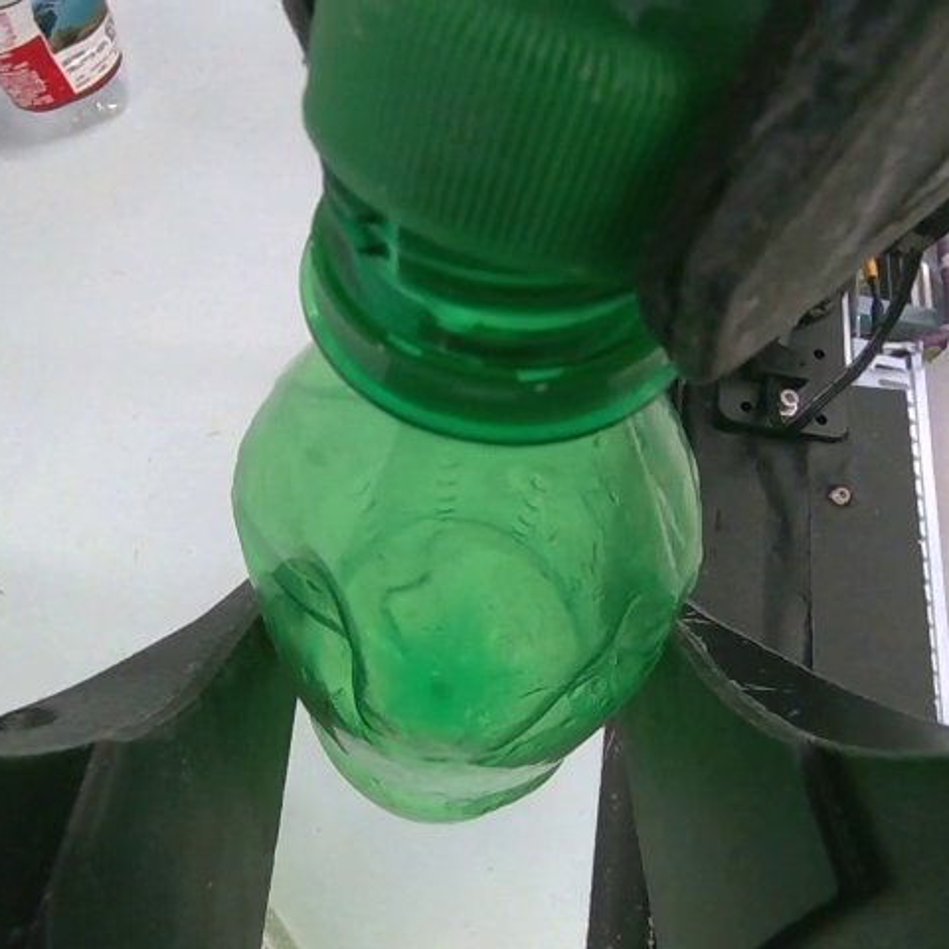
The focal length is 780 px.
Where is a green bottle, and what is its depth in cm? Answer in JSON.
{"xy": [467, 489], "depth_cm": 8.1}
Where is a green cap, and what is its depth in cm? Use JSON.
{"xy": [515, 129], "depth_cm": 4.8}
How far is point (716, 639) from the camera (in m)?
0.10
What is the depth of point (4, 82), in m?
0.42
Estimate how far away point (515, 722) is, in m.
0.10
